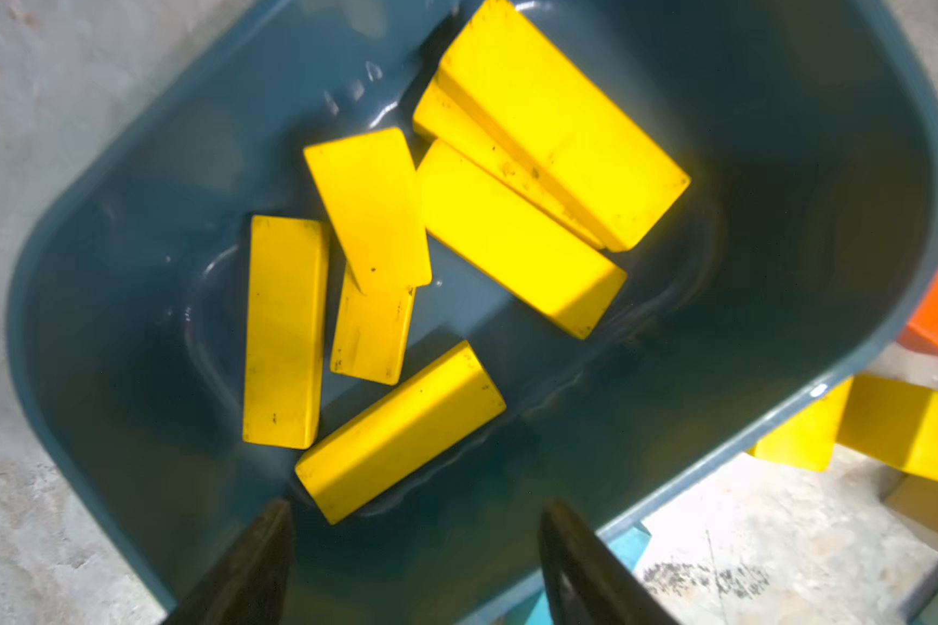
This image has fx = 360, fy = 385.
Is the dark teal bin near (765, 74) leftwards compared to the claw? True or false? false
How far should the end effector advance along its axis to be level with the dark teal bin? (Unit: centimetres) A rough figure will do. Spell it out. six centimetres
Along the gripper frame's vertical axis, how far is the dark teal bin from where the gripper points? (Unit: centimetres) A rough figure will do. Spell it out. ten centimetres up
